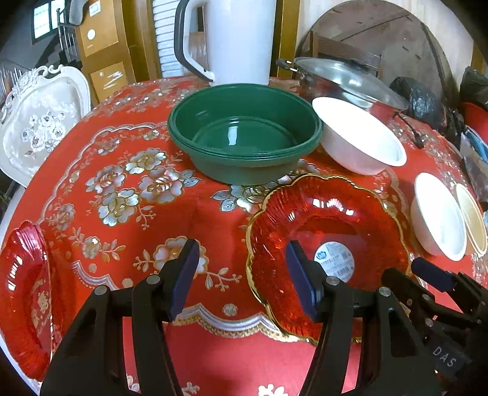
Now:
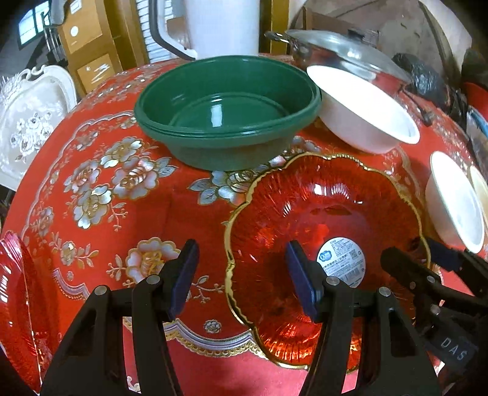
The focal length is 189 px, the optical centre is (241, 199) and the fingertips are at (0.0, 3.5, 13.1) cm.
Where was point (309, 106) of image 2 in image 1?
[312, 137]
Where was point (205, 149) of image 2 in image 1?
[225, 166]
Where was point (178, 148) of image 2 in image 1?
[203, 163]
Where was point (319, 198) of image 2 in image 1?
[317, 210]
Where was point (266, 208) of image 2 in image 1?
[276, 216]
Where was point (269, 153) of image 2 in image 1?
[278, 173]
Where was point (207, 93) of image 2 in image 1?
[226, 115]
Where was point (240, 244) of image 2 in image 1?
[257, 243]
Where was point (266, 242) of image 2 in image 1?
[276, 242]
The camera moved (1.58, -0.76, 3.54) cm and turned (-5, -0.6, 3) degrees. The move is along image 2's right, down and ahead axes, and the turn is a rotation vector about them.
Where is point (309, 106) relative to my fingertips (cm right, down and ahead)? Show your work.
Same point in image 1: (312, 137)
Lens distortion: too large to triangulate
Depth by eye ≈ 11.9 cm
Right of the camera ≈ 4.9 cm
Down from the camera ≈ -6.8 cm
Offset = (right, down, depth) - fingertips = (4.9, -6.8, 11.9) - (0.0, 3.5, 13.1) = (4.9, -10.3, -1.2) cm
Would the fingertips close on that exact spot? no
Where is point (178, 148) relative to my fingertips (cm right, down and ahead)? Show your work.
Same point in image 1: (203, 163)
Lens distortion: too large to triangulate
Depth by eye ≈ 13.6 cm
Right of the camera ≈ -4.9 cm
Down from the camera ≈ -3.9 cm
Offset = (right, down, depth) - fingertips = (-4.9, -3.9, 13.6) - (0.0, 3.5, 13.1) = (-4.9, -7.4, 0.5) cm
Would the fingertips close on that exact spot? no
